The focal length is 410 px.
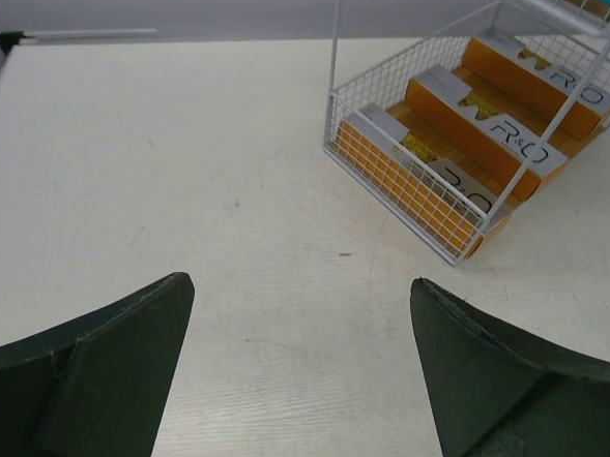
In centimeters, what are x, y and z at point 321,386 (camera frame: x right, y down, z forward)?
(1.4, 12.9, 32.9)

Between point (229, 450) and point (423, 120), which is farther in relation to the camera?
point (423, 120)

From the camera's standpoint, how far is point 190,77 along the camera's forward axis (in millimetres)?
533

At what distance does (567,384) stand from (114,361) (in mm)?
90

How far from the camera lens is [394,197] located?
42.1 centimetres

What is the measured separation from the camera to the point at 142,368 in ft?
0.352

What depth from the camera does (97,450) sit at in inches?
3.36

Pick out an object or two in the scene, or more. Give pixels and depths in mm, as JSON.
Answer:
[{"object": "orange-and-white toothpastes", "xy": [482, 131], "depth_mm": 424}]

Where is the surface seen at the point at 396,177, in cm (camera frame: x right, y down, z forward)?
(9.0, -5.0, 40.2)

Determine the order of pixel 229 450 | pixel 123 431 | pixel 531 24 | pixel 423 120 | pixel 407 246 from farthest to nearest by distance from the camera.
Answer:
1. pixel 531 24
2. pixel 423 120
3. pixel 407 246
4. pixel 229 450
5. pixel 123 431

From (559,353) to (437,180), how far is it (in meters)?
0.297

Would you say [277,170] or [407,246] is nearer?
[407,246]

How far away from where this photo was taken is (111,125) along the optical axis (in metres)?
0.481

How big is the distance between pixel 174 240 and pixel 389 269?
21.1cm

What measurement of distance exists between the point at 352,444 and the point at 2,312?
1.040ft

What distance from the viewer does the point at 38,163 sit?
1.461 ft

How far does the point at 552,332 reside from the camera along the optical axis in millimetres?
361

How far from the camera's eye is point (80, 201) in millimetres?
421
